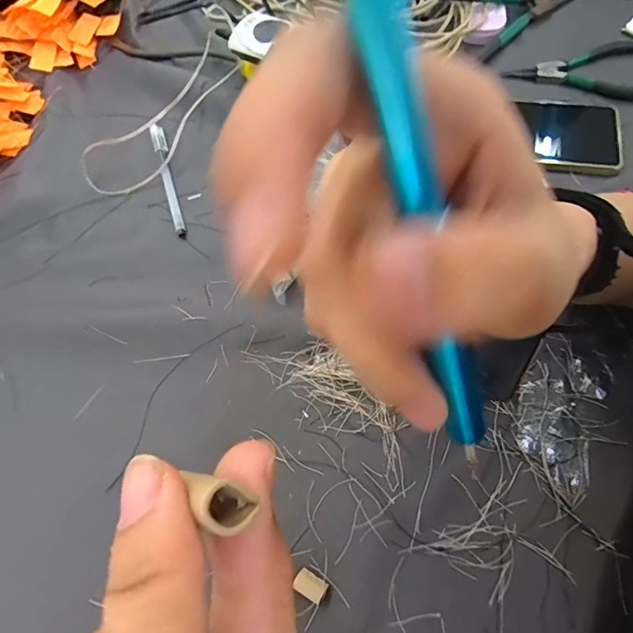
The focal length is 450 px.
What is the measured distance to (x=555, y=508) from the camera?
0.914 ft

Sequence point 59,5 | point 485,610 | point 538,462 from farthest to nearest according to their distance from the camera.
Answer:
point 59,5
point 538,462
point 485,610

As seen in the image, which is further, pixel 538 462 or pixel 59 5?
pixel 59 5

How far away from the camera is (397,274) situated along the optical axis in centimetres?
7.3

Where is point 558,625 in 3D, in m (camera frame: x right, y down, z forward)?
(0.143, 0.182, 0.252)

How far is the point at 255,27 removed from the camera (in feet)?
1.424

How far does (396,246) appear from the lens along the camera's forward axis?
76 millimetres

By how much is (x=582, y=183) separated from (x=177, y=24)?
49.6 cm

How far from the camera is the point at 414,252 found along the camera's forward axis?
76 mm

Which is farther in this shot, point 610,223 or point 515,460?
point 515,460

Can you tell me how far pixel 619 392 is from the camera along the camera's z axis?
0.301 metres

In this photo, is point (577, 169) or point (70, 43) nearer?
point (577, 169)

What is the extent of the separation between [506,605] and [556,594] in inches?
1.21

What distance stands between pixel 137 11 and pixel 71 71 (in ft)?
0.380

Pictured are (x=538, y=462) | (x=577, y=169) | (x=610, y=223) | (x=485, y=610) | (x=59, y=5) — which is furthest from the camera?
(x=59, y=5)

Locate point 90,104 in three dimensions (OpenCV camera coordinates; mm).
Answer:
(-241, -229, 512)

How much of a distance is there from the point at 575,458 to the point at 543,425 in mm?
29

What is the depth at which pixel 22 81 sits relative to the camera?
0.507m

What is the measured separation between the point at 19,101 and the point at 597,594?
657mm

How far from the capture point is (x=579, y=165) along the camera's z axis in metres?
0.380

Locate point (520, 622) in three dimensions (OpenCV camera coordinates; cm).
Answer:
(12.2, 18.3, 25.9)

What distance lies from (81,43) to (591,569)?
26.91 inches

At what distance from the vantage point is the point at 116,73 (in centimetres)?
52.8
